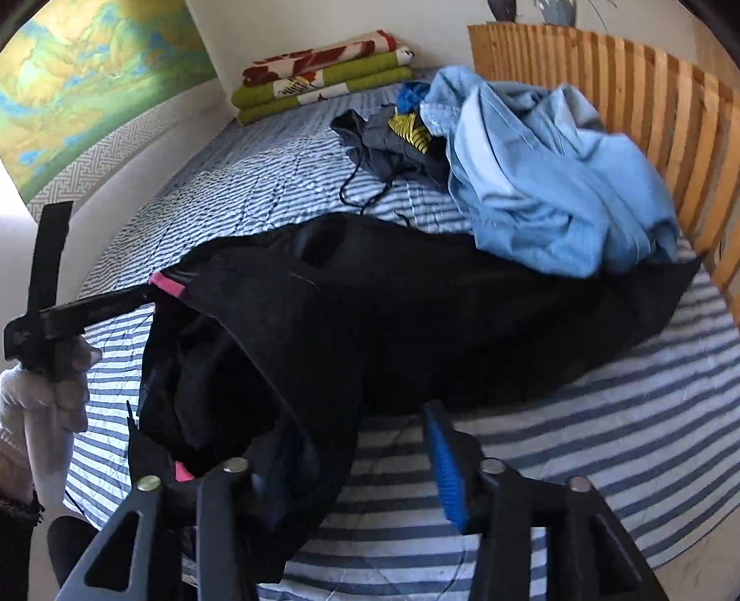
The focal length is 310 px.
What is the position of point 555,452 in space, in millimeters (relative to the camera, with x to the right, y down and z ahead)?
(139, 110, 174)

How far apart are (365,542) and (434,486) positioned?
66 mm

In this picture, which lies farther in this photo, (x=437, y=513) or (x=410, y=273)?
(x=410, y=273)

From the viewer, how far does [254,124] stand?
1263 mm

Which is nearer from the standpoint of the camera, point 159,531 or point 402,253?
point 159,531

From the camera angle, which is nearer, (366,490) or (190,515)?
(190,515)

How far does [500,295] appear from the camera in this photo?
0.825 ft

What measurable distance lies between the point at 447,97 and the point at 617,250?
327mm

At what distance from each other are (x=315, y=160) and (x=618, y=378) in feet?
2.136

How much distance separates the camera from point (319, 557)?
16.4 centimetres

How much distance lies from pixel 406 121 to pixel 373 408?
0.421 m

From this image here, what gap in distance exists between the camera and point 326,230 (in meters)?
0.336

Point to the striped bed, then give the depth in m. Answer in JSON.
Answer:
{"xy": [585, 431], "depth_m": 0.176}

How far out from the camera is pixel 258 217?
508 millimetres

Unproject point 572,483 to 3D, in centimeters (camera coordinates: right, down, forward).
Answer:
(5.9, 5.0, 6.0)

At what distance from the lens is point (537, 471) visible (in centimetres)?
16.9

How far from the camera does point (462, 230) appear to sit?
34.7 centimetres

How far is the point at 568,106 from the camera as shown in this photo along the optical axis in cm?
28.8
